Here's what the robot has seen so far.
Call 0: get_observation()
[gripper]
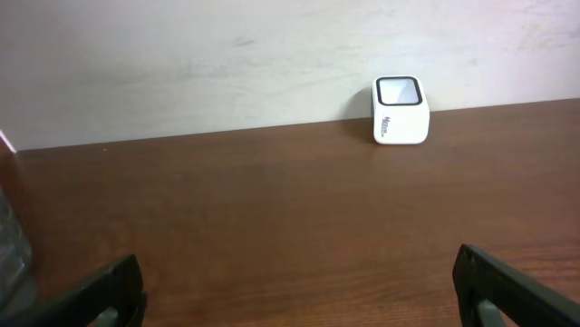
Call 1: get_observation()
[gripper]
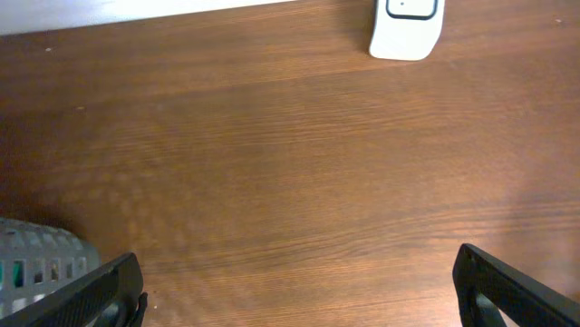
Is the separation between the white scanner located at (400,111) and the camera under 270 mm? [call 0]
no
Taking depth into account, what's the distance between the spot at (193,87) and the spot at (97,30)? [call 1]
approx. 206 mm
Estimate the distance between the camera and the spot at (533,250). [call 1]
approx. 391 mm
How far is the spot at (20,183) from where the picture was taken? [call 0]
approx. 500 mm
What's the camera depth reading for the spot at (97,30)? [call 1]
approx. 494 mm
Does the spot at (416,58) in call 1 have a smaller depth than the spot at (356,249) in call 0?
no
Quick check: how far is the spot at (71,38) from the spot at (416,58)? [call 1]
approx. 572 mm
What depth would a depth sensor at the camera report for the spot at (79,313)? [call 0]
approx. 68 mm
